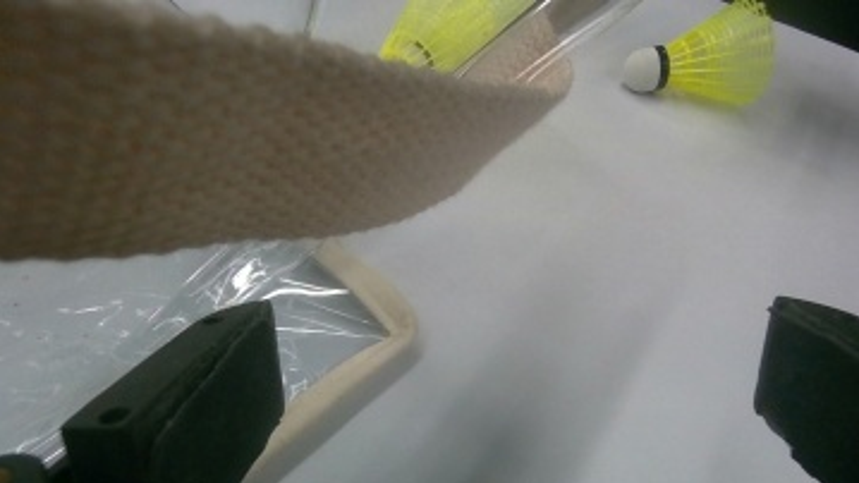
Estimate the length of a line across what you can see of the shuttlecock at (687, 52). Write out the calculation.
True span: about 8.0 cm
Opposite edges: (632, 52), (771, 52)
Span in pixels = 771 - 632 = 139 px
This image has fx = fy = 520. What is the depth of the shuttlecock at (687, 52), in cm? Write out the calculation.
Distance from the camera = focal length * true span / span in pixels = 520 * 8.0 / 139 = 29.9 cm
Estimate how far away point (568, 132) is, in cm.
28.3
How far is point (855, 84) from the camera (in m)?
0.420
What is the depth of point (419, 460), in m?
0.147
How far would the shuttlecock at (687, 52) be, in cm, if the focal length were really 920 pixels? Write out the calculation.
Distance from the camera = focal length * true span / span in pixels = 920 * 8.0 / 139 = 52.9 cm
